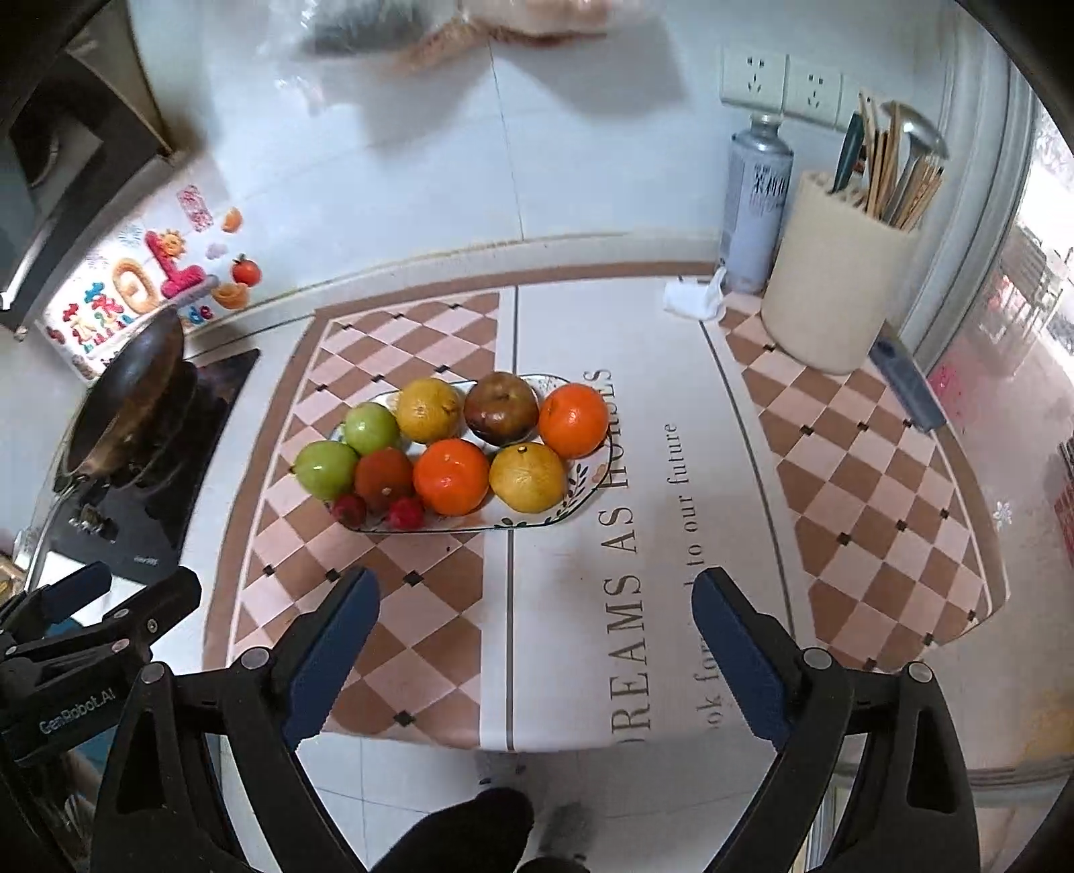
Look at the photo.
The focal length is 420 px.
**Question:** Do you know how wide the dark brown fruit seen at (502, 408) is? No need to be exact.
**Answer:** 63 millimetres

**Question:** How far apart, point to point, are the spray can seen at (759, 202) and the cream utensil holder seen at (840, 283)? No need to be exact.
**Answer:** 145 millimetres

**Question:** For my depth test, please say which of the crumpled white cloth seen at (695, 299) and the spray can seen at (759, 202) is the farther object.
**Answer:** the crumpled white cloth

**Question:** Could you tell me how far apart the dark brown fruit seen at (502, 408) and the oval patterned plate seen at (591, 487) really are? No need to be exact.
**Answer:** 97 millimetres

